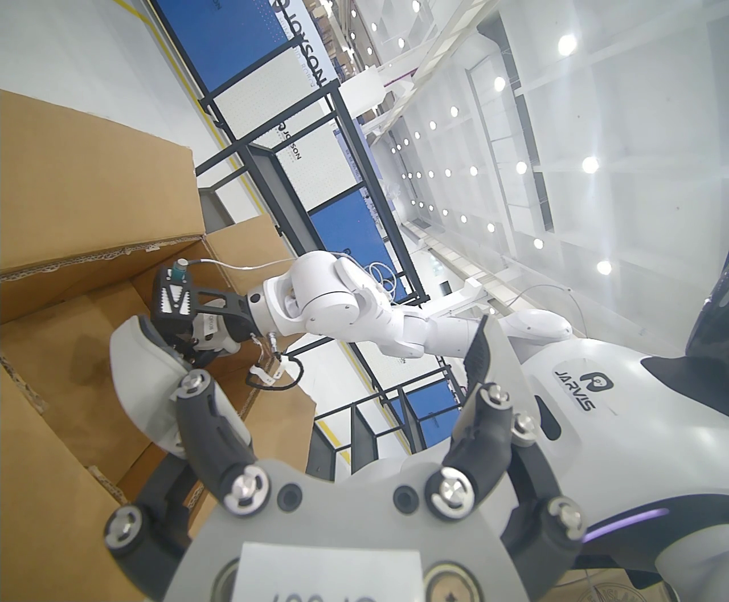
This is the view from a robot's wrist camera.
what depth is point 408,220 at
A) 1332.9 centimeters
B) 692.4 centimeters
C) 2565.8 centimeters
B
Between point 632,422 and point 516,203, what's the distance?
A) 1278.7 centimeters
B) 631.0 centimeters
B
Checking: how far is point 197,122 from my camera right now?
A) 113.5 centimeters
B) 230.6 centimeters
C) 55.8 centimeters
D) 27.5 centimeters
B
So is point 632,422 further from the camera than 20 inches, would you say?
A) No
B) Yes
A
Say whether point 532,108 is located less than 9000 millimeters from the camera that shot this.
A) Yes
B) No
A
